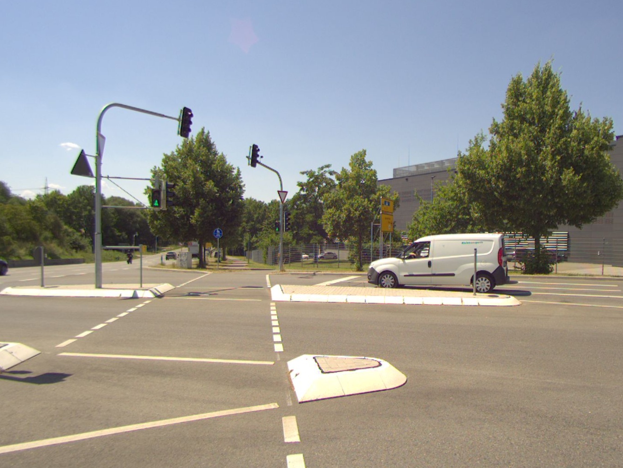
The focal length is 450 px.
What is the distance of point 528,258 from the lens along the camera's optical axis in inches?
873

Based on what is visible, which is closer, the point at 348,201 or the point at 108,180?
the point at 108,180

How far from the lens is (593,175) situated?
72.5ft

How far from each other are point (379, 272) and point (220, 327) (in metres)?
8.35

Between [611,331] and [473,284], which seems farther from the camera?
[473,284]

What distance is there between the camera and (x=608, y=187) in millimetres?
20210

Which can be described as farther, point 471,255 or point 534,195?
point 534,195

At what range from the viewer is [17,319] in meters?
8.92

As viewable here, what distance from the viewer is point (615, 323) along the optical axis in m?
8.37

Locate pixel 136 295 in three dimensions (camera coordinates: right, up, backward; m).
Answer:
(-4.82, -1.63, -12.81)

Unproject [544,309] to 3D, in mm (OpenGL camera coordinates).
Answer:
(5455, -1681, -10223)

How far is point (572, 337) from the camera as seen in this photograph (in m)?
7.10

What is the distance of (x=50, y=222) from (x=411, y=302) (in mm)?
71481

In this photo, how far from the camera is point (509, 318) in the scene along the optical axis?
884 cm

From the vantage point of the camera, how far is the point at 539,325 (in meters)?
8.19

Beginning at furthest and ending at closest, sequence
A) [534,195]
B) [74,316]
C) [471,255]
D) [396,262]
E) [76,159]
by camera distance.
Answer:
[534,195], [396,262], [76,159], [471,255], [74,316]

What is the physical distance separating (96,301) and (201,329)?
491 cm

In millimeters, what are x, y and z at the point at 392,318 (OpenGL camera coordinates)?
(1654, -1650, -9113)

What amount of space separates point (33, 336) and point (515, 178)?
63.3ft

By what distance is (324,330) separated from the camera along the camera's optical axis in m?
7.74

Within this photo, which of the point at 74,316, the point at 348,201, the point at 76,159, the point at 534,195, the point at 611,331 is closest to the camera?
the point at 611,331

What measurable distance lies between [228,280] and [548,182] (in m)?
14.4

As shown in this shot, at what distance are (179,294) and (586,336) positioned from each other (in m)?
9.92
